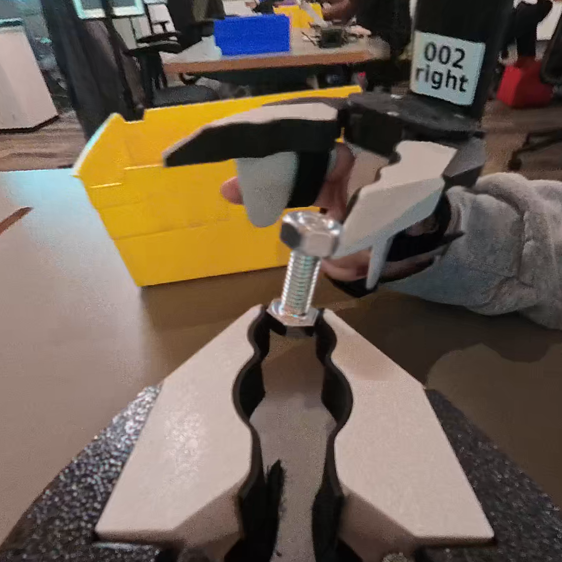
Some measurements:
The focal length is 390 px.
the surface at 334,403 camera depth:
10.1 centimetres
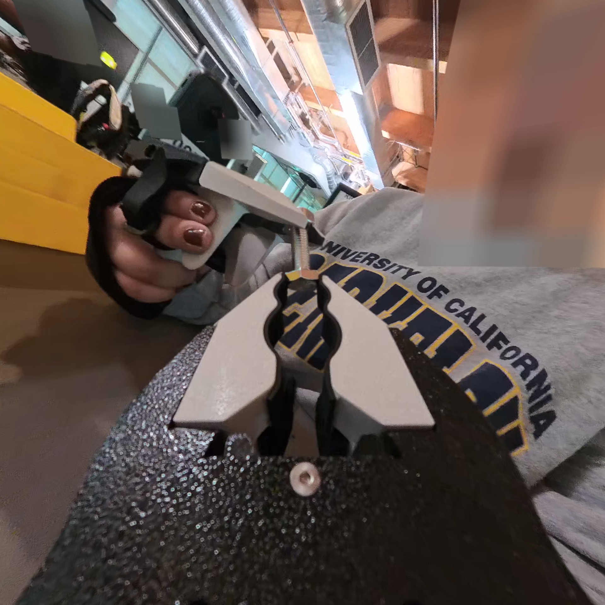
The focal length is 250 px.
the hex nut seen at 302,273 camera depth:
12.6 centimetres
